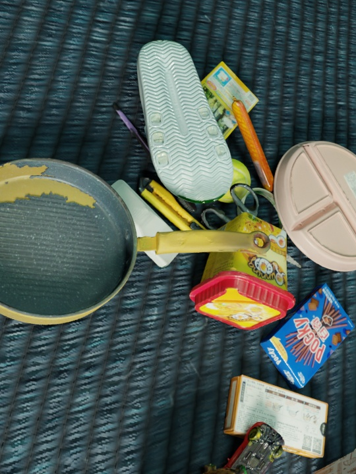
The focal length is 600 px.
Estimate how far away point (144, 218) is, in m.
0.783
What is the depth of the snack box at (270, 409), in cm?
81.5
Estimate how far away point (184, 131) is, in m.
0.808
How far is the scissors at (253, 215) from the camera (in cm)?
87.7
